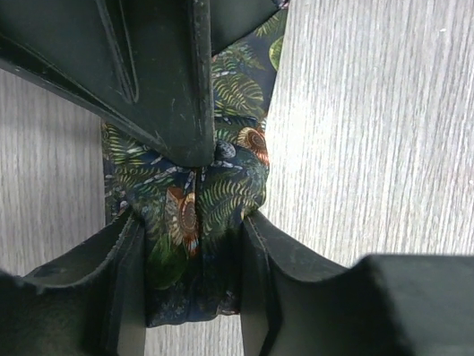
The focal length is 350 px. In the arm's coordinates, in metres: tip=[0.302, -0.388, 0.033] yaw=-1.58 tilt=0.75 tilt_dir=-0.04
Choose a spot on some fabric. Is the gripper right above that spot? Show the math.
Fabric: at (193, 210)
Going straight down, the gripper lands at: (193, 203)
Error right in the picture: about -0.001 m
Error up in the picture: about 0.006 m
Picture right, in the arm's axes = (cos(yaw), sin(yaw)) = (cos(-1.58), sin(-1.58)) = (-0.009, -1.000)
Picture up, in the arm's axes = (-sin(yaw), cos(yaw)) = (1.000, -0.009)
Move = error right * picture right + error up * picture up = -0.001 * (-0.009, -1.000) + 0.006 * (1.000, -0.009) = (0.006, 0.001) m
Goal = tip + move = (0.302, -0.388) + (0.006, 0.001) = (0.308, -0.387) m
Distance to move = sqrt(0.006^2 + 0.001^2) = 0.006 m
Lined up (within 0.02 m)? 0.006 < 0.02, so yes
